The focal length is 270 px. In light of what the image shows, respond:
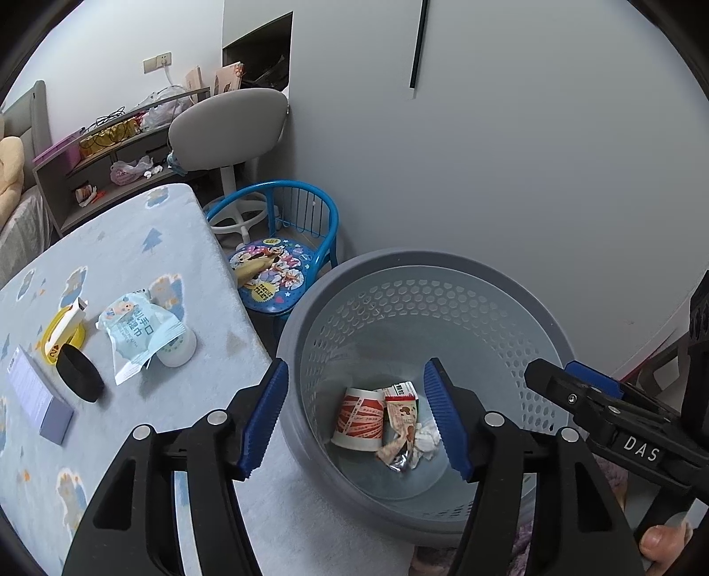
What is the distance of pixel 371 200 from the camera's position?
1.879 ft

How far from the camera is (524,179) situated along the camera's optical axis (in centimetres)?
28.9

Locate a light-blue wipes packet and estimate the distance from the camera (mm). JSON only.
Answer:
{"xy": [138, 335], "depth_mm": 159}

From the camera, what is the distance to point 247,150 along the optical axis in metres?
0.677

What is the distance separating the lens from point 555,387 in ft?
0.365

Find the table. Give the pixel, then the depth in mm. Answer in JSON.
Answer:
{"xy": [133, 248], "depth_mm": 276}

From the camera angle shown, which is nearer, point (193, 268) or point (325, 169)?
point (193, 268)

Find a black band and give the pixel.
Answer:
[80,372]

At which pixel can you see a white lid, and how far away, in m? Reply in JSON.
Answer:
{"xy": [180, 348], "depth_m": 0.184}

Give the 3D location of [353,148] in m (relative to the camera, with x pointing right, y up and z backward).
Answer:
(-0.007, 0.344, -0.539)

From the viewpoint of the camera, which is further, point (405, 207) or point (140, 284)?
point (405, 207)

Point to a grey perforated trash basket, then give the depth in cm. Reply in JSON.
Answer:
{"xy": [337, 284], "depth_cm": 23.4}

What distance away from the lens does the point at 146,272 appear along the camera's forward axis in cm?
24.9

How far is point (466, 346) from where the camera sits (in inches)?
12.74

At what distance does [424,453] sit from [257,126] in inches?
33.89

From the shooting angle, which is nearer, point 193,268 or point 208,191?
point 193,268

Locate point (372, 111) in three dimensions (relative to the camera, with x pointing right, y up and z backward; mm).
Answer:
(32, 378, -443)

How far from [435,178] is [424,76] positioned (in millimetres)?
184

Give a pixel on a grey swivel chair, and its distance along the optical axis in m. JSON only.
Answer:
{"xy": [226, 129], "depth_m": 0.566}

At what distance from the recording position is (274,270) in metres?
0.647

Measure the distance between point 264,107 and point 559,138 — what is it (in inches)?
27.92

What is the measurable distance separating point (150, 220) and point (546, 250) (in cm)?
58.4

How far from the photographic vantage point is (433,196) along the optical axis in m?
0.433
